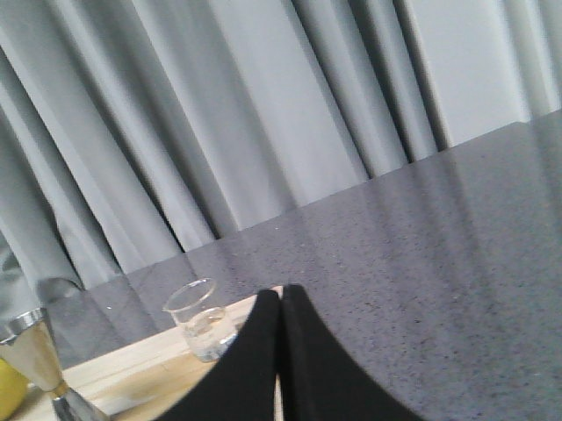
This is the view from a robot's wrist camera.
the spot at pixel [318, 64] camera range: 696 millimeters
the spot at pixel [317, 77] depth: 695 millimeters
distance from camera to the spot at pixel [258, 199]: 770 millimeters
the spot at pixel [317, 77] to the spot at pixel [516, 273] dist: 446 millimeters
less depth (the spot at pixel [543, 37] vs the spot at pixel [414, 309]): The spot at pixel [414, 309]
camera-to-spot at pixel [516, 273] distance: 362 millimeters
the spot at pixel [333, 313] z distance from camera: 416 millimeters
